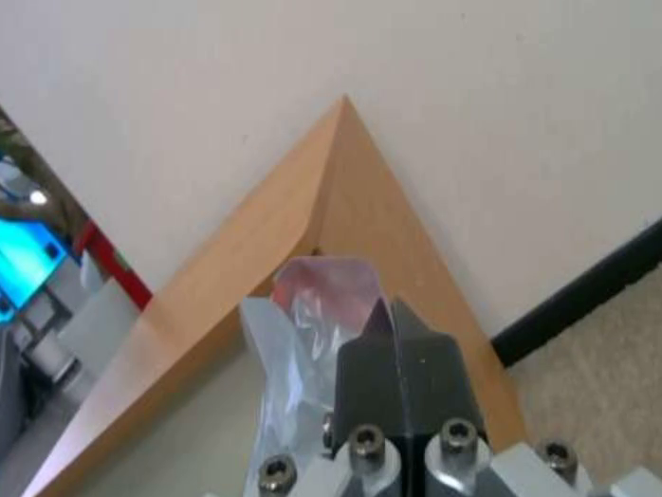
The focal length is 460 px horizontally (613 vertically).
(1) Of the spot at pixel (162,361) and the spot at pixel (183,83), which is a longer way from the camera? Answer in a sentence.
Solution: The spot at pixel (183,83) is the more distant one.
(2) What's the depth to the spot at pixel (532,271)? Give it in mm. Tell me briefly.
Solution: About 710 mm from the camera.
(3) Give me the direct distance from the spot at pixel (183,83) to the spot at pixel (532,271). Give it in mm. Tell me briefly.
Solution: 556 mm or so.
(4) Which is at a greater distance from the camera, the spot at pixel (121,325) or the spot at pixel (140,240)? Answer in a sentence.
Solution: The spot at pixel (121,325) is the more distant one.
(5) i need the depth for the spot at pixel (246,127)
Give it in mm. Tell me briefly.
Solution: About 672 mm from the camera.
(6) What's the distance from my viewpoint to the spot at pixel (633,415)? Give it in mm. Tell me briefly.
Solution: Looks like 569 mm.
